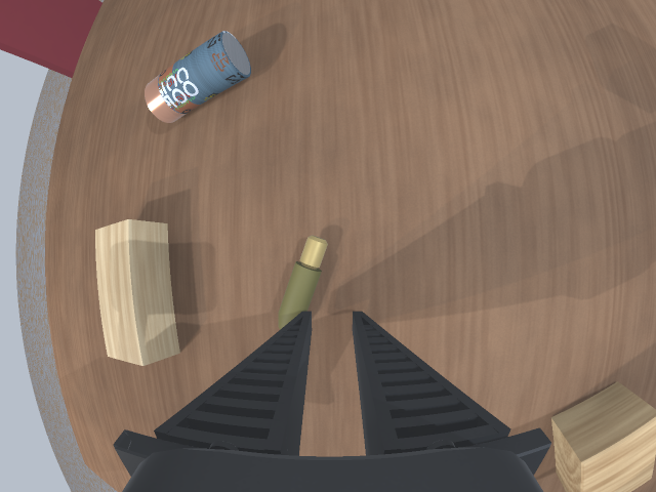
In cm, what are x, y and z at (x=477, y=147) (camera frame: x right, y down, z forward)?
(6.8, -4.5, 12.1)

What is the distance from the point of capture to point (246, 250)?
155mm

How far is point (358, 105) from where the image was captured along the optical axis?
0.454ft

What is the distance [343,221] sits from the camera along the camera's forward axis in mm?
139

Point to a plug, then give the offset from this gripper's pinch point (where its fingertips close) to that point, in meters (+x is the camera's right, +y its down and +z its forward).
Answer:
(302,281), offset (-0.013, -0.018, 0.000)

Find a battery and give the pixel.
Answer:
(198, 77)

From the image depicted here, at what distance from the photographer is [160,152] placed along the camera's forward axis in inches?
7.11

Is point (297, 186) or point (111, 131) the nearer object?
point (297, 186)

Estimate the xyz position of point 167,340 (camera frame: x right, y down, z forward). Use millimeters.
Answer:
(-99, 58, 162)

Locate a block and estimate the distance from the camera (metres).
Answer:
(135, 291), 0.145 metres

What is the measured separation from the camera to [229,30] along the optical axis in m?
0.168

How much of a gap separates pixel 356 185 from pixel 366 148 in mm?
19

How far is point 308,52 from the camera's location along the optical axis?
0.148m

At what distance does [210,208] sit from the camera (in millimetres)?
164

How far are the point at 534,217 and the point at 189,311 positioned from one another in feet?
0.629

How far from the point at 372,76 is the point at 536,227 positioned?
0.107m

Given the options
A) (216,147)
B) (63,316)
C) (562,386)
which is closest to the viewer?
(562,386)

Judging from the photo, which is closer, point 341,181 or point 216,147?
point 341,181

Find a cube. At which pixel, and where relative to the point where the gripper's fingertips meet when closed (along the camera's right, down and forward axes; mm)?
[595,434], offset (110, 46, -58)

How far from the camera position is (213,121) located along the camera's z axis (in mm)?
166

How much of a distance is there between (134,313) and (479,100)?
0.210m
